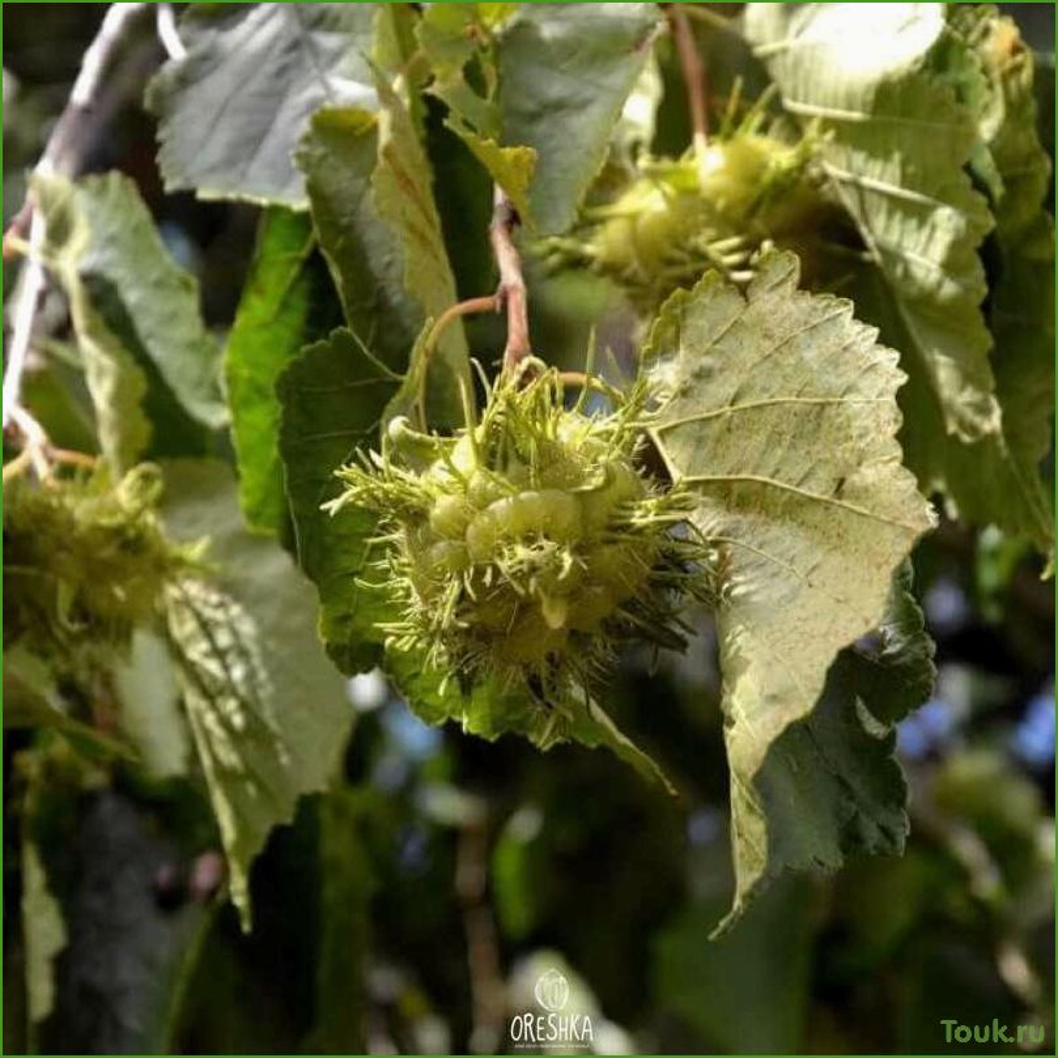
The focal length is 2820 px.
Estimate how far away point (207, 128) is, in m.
0.591
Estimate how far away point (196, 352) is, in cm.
66.5
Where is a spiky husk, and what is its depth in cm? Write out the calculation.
Position in the image: (527, 540)
Edges: (339, 498), (702, 580)
Size in the image = sqrt((702 - 339)^2 + (580 - 498)^2) = 372 px
Physical size ≈ 6.1 cm
Depth = focal length * physical size / size in the image = 2820 * 6.1 / 372 = 46.2 cm
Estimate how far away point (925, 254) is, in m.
0.548
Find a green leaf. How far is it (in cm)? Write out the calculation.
Position in the image: (781, 500)
Edges: (776, 254), (781, 866)
Size in the image = sqrt((781 - 776)^2 + (866 - 254)^2) = 612 px
Physical size ≈ 9.9 cm
Depth = focal length * physical size / size in the image = 2820 * 9.9 / 612 = 45.6 cm
